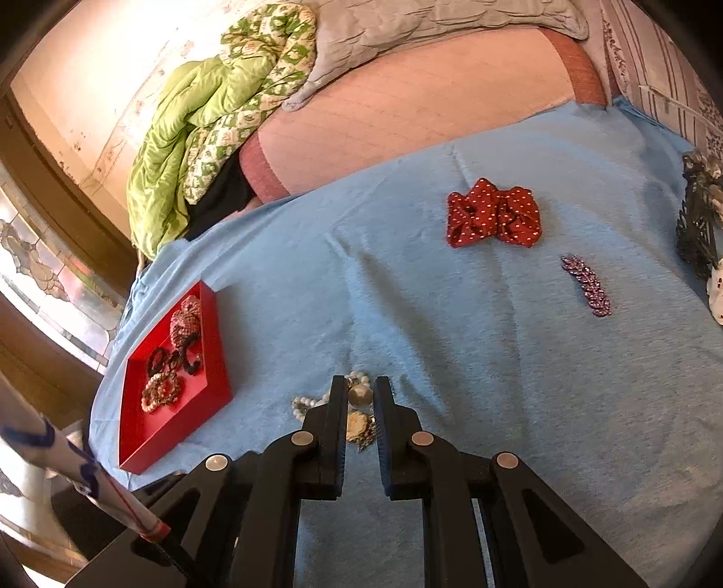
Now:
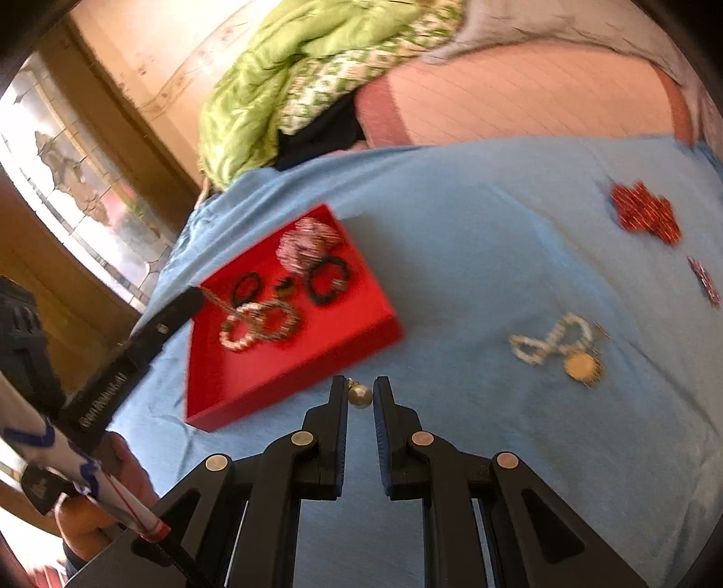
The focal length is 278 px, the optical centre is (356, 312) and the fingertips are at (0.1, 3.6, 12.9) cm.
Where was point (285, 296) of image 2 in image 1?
[176, 367]
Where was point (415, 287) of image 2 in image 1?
[247, 352]
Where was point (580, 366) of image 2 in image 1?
[353, 424]
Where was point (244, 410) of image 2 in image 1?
[153, 456]
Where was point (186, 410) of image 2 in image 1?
[119, 458]
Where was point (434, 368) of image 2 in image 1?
[245, 427]
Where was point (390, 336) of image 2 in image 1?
[223, 399]
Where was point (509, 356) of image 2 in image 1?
[290, 416]
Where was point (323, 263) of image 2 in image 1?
[192, 338]
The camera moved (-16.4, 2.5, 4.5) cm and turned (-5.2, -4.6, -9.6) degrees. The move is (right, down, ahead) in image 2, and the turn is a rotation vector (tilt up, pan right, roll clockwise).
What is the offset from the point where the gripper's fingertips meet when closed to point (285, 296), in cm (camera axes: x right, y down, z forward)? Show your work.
Match in image 1: (176, 367)
Lens distortion: too large to triangulate
Estimated depth ≈ 32.2 cm
Right of the camera ≈ -8.5 cm
Down from the camera ≈ -1.8 cm
Offset = (right, down, depth) − fingertips = (-8.5, -1.8, 32.2) − (0.1, 3.6, 12.9) = (-8.6, -5.4, 19.3) cm
Would closing now pinch that exact spot? no
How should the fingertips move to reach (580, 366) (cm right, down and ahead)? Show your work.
Match in image 1: (353, 424)
Lens distortion: too large to triangulate
Estimated depth ≈ 15.0 cm
Right of the camera ≈ 16.2 cm
Down from the camera ≈ 3.9 cm
Offset = (right, down, depth) − fingertips = (16.2, 3.9, 15.0) − (0.1, 3.6, 12.9) = (16.1, 0.3, 2.1) cm
Would closing now pinch that exact spot? no
